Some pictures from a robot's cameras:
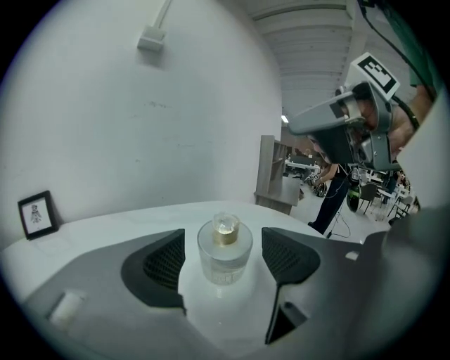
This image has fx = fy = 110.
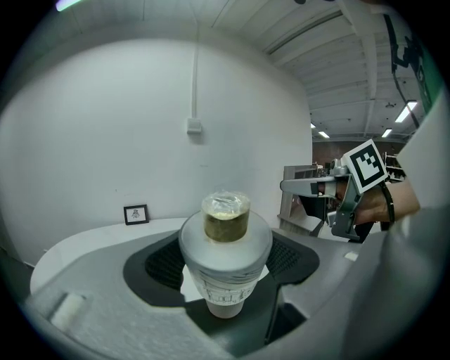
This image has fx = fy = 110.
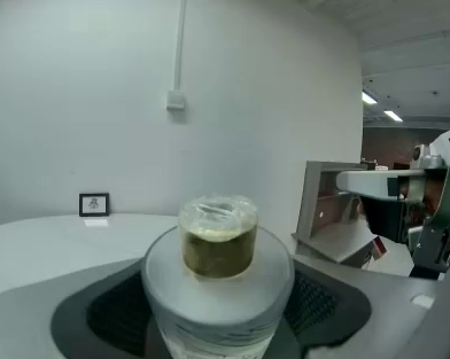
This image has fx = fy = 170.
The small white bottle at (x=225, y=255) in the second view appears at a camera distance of 5.8 centimetres.
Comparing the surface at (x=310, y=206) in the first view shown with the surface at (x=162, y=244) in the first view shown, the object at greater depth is the surface at (x=310, y=206) in the first view shown.
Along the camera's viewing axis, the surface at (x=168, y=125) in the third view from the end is 34.4 centimetres out.
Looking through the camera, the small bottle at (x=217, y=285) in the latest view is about 7.9 centimetres away.
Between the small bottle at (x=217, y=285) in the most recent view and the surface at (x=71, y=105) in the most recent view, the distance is 99.4 centimetres.
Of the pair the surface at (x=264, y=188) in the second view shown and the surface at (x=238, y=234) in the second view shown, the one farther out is the surface at (x=264, y=188) in the second view shown.
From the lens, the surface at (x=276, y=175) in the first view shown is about 161.2 centimetres away.
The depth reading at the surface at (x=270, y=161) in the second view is 103.5 centimetres.
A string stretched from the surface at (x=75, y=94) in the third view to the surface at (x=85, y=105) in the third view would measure 8.3 centimetres.
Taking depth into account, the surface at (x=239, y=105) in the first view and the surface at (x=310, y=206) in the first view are 267.4 centimetres apart.
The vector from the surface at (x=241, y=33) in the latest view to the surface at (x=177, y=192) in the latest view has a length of 105.7 centimetres.
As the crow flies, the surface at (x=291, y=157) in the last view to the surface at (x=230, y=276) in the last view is 126.2 centimetres.
